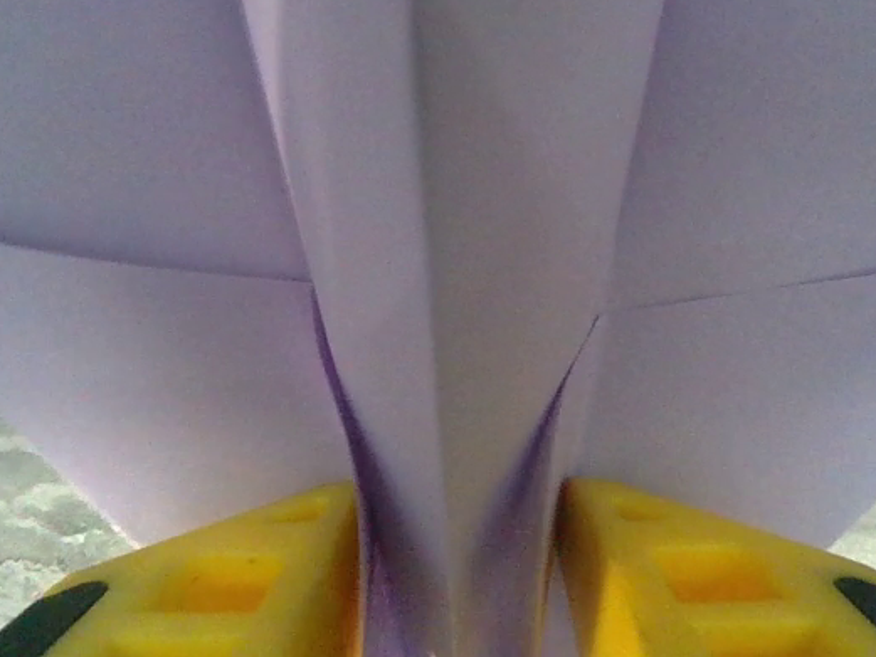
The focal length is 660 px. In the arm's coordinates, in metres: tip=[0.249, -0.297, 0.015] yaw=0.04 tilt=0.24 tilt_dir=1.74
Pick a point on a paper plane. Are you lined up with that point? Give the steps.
Paper plane: pixel (481, 202)
Spot straight below the gripper: (464, 516)
Error right in the image ≈ 0.003 m
Error up in the image ≈ 0.045 m
Image right, in the arm's axes = (cos(yaw), sin(yaw)) = (cos(0.04), sin(0.04)) = (0.999, 0.040)
Image up, in the arm's axes = (-sin(yaw), cos(yaw)) = (-0.040, 0.999)
Move = error right × image right + error up × image up = 0.003 × (0.999, 0.040) + 0.045 × (-0.040, 0.999) = (0.001, 0.045) m
New position = tip + move = (0.249, -0.297) + (0.001, 0.045) = (0.250, -0.252) m
Distance to move = √(0.001² + 0.045²) = 0.045 m
Lined up (within 0.02 m)? 0.045 ≥ 0.02, so no
